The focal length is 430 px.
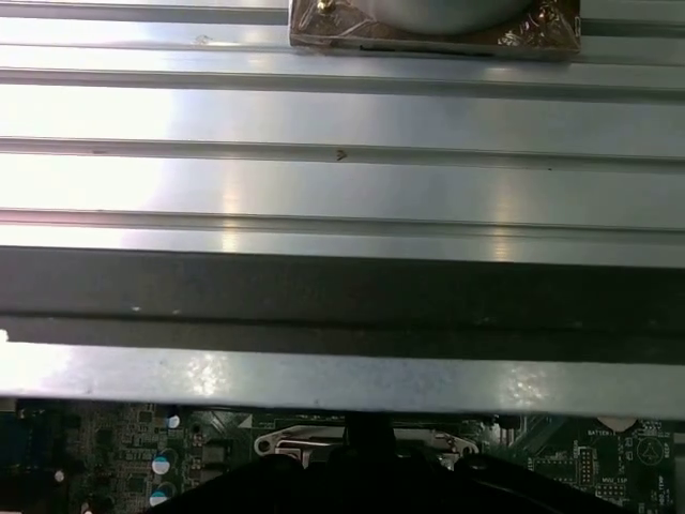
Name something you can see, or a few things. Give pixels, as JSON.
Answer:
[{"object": "case wall", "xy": [343, 290]}]

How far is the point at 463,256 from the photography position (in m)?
0.230

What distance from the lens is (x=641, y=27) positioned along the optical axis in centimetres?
24.4

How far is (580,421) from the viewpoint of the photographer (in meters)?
0.196

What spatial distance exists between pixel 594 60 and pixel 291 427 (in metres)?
0.258

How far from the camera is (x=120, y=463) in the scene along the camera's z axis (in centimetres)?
19.4

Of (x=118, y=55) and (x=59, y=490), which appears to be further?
(x=118, y=55)

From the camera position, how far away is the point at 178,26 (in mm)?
241

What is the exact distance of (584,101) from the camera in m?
0.242

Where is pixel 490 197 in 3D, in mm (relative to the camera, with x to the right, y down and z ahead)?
(83, -35, 233)

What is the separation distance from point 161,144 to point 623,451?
280 millimetres

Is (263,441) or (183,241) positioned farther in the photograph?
(183,241)

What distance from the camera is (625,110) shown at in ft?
0.780

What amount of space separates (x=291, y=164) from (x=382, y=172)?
50 mm

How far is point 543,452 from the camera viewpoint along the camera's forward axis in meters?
0.195

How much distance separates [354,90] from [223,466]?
0.673 feet

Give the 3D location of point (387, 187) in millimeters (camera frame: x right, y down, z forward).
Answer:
(26, -41, 234)
